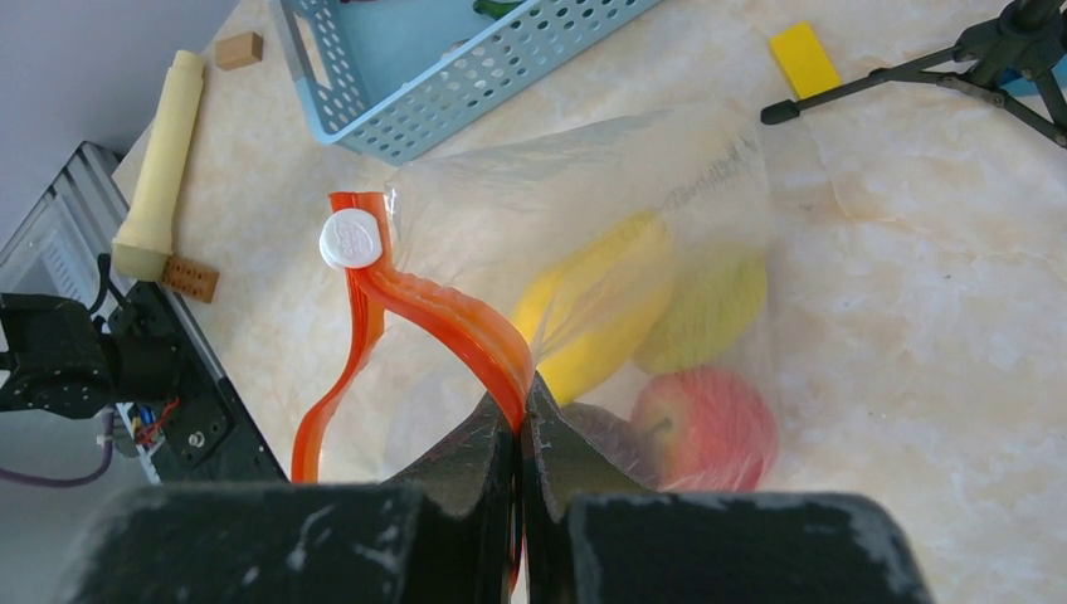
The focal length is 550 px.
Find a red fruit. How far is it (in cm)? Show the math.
Location: (701, 418)
Opposite edges: (636, 428), (775, 428)
Size in the image = 775 - 636 = 139 px
True size: about 8.7 cm
Depth = focal length * true size / size in the image = 550 * 8.7 / 139 = 34.4 cm
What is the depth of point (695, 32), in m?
0.384
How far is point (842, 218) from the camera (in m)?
0.337
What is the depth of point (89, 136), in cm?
62.5
